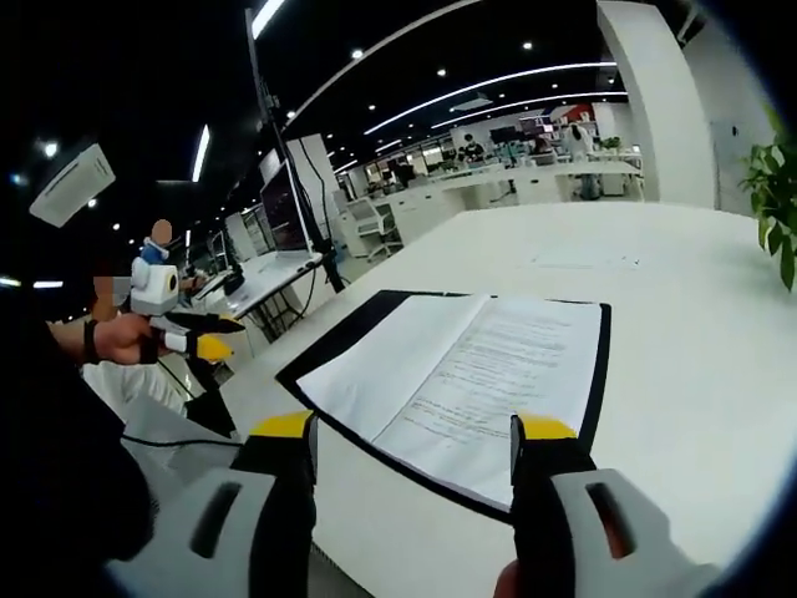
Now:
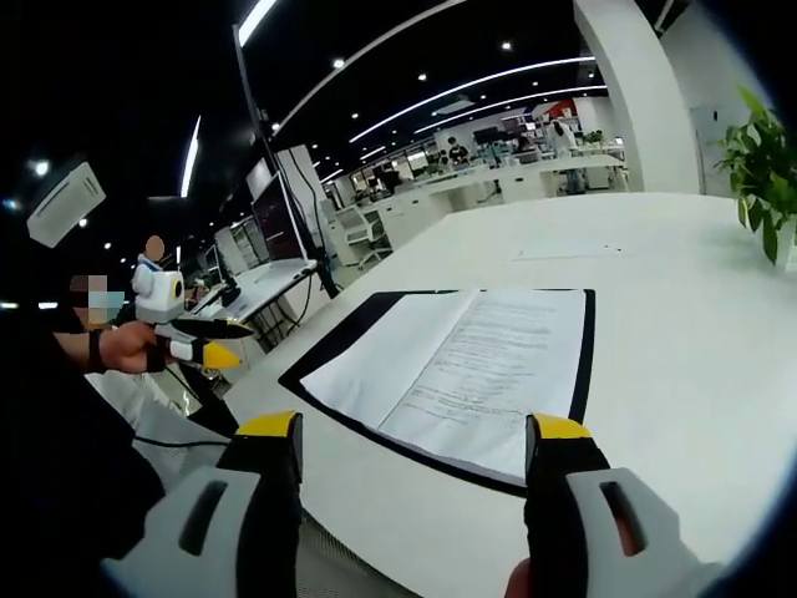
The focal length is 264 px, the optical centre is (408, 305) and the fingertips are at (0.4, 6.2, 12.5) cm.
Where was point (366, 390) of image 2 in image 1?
[364, 397]
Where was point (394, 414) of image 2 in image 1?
[391, 427]
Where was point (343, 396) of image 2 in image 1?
[339, 401]
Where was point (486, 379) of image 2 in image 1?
[492, 397]
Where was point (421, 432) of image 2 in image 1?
[419, 450]
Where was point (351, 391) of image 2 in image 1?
[349, 397]
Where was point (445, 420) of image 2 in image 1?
[445, 439]
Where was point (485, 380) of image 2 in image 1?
[491, 398]
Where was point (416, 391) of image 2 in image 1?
[416, 404]
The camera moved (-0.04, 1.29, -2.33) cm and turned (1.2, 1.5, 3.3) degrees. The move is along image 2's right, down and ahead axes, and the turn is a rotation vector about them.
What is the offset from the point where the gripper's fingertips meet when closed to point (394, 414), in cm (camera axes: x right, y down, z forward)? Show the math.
Match in image 1: (391, 427)
Lens distortion: too large to triangulate
Depth by eye: about 28.2 cm
Right of the camera: about -1.7 cm
Down from the camera: about 12.4 cm
Offset = (right, down, depth) - fingertips = (-1.7, 12.4, 28.2) - (0.4, 6.2, 12.5) = (-2.1, 6.2, 15.7) cm
Is that point where the fingertips would close? no
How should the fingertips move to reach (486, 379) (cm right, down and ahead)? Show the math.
Match in image 1: (492, 397)
Lens distortion: too large to triangulate
Depth by eye: about 27.8 cm
Right of the camera: about 8.6 cm
Down from the camera: about 8.3 cm
Offset = (right, down, depth) - fingertips = (8.6, 8.3, 27.8) - (0.4, 6.2, 12.5) = (8.2, 2.1, 15.3) cm
Is that point where the fingertips would close? no
